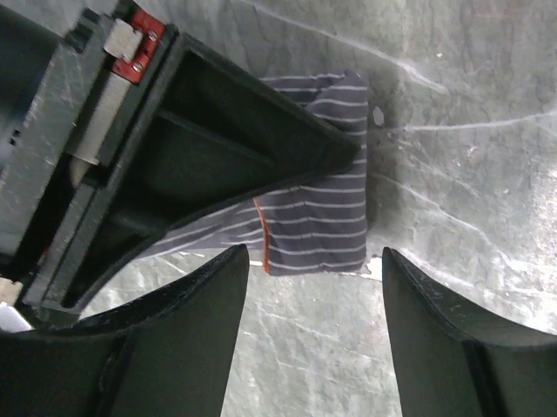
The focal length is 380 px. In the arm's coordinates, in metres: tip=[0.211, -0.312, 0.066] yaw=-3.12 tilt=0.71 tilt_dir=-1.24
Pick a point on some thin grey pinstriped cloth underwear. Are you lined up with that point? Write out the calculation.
Thin grey pinstriped cloth underwear: at (313, 212)
Spot straight below the gripper: (326, 241)
Offset right in the picture ≈ -0.006 m
Offset up in the picture ≈ 0.013 m
Picture right, in the arm's axes = (cos(yaw), sin(yaw)) = (cos(-3.12), sin(-3.12)) = (-1.000, -0.022)
Picture up, in the arm's axes = (-sin(yaw), cos(yaw)) = (0.022, -1.000)
Move = offset right · picture right + offset up · picture up = -0.006 · (-1.000, -0.022) + 0.013 · (0.022, -1.000) = (0.006, -0.013) m
Goal = tip + move = (0.211, -0.312) + (0.006, -0.013) = (0.217, -0.325) m
Distance to move = √(0.006² + (-0.013)²) = 0.014 m
Lined up (within 0.02 m)? 0.014 < 0.02, so yes
